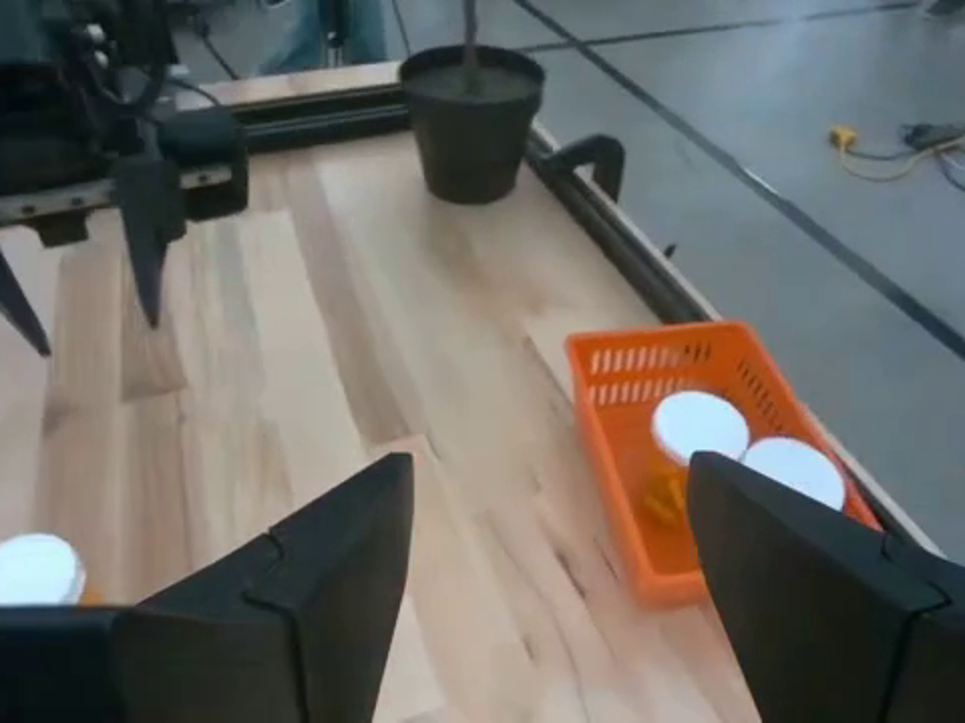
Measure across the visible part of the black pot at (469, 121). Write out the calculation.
Actual size ≈ 9.3 cm
Edge pixels: (413, 125), (529, 125)
Size in the image = 529 - 413 = 116 px
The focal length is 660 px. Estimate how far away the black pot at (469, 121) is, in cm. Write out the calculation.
Distance from the camera = focal length · actual size / size in the image = 660 · 9.3 / 116 = 52.9 cm
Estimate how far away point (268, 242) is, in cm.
51.9
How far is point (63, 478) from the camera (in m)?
0.36
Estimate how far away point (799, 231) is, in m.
2.06
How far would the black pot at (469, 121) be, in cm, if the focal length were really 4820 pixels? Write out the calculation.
Distance from the camera = focal length · actual size / size in the image = 4820 · 9.3 / 116 = 386.4 cm
